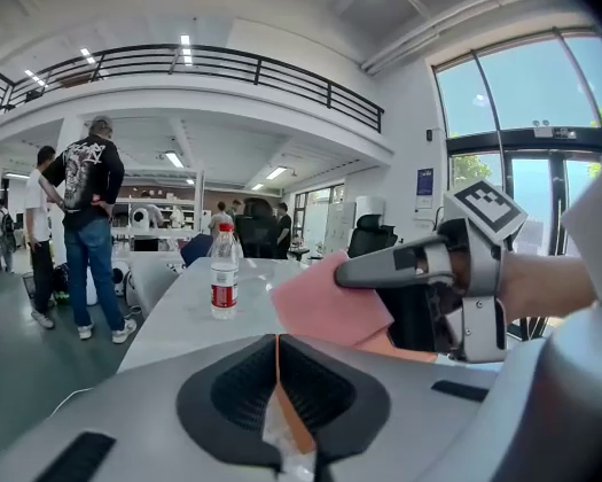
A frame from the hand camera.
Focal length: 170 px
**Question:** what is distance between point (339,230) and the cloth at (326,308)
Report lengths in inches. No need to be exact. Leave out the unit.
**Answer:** 152

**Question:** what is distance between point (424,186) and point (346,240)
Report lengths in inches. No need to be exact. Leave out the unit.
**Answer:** 71

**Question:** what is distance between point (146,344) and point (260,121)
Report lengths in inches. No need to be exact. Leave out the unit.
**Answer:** 105

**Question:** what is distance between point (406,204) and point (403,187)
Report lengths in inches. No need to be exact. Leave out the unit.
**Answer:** 13

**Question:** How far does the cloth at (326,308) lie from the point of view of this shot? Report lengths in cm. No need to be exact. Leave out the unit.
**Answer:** 17

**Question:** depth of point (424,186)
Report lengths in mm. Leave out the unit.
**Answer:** 2625

